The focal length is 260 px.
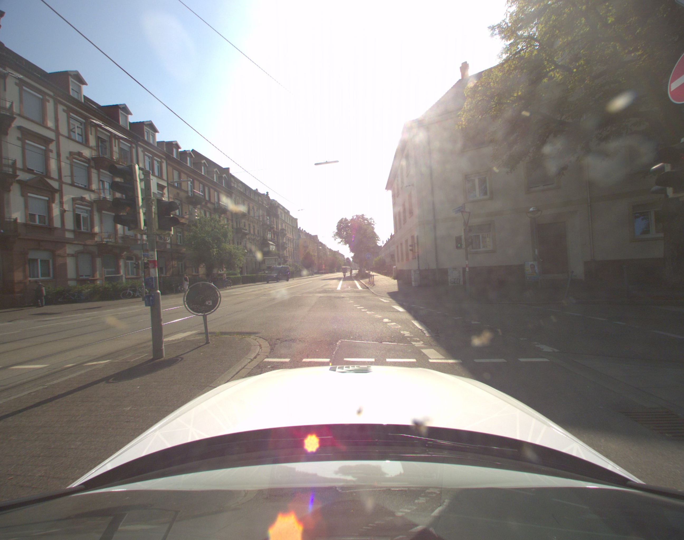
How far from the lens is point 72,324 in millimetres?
9013

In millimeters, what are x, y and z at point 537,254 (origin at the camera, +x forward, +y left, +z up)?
(11672, -8707, 653)

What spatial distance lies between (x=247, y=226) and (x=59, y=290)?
34327mm

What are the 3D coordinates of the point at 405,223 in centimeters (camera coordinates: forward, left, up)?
(2103, -480, 367)

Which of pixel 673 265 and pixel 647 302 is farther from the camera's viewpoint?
pixel 673 265

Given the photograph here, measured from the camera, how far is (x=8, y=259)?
1622 centimetres

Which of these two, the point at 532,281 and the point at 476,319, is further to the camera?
the point at 532,281

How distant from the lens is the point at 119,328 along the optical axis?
773 cm

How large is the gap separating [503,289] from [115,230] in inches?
1224

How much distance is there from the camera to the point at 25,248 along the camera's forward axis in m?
17.0

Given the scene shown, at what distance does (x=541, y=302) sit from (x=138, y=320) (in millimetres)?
14671

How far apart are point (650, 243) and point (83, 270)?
36.2 meters

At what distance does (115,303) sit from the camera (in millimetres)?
17859

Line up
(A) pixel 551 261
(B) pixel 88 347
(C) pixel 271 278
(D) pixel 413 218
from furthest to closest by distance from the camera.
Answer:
1. (C) pixel 271 278
2. (D) pixel 413 218
3. (A) pixel 551 261
4. (B) pixel 88 347

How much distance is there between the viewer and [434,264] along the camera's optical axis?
631 inches

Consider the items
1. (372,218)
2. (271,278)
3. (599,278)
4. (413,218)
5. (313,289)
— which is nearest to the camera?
(599,278)

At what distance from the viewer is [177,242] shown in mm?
31673

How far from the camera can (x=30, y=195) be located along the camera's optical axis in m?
17.5

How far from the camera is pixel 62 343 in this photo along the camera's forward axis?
638cm

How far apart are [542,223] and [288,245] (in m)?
70.4

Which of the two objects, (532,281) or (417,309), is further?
(532,281)

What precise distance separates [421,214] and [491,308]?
360 inches

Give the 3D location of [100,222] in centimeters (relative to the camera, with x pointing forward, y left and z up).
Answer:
(2210, 2131, 392)
